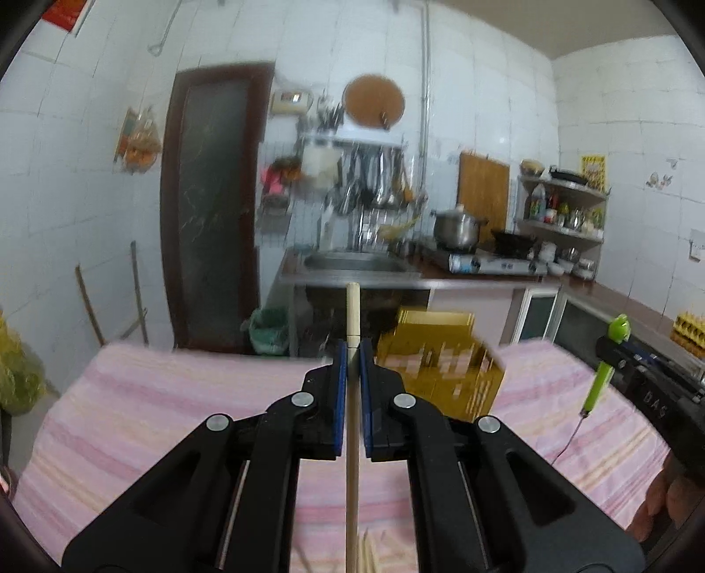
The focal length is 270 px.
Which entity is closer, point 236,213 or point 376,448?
point 376,448

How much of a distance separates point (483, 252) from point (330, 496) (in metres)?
1.382

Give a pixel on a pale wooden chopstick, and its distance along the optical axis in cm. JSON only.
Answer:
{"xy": [353, 318], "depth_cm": 13.1}

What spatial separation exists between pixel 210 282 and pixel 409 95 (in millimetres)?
1685

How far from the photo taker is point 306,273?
1.050 metres

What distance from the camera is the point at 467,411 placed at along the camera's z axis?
0.946 ft

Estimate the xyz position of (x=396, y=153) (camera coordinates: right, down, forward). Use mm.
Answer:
(251, -721, 1412)

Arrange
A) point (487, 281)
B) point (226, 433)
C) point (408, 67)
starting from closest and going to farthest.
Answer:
point (226, 433) → point (487, 281) → point (408, 67)

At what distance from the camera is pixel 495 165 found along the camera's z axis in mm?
1563

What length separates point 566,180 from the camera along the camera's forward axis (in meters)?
1.337

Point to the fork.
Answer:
(604, 375)

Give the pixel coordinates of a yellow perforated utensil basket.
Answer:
[440,365]

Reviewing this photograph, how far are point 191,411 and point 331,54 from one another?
1784 mm

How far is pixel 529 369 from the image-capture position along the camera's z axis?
1.506 ft

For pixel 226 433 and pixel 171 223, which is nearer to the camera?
pixel 226 433

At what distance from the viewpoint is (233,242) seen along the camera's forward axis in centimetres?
147.9

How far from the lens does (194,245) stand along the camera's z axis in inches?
56.70

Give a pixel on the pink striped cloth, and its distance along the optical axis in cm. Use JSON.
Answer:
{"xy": [176, 396], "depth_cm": 33.0}

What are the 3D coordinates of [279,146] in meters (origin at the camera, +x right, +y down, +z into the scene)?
(-0.404, -0.744, 1.342)

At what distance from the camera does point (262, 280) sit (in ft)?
5.118

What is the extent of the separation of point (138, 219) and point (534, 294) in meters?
2.389
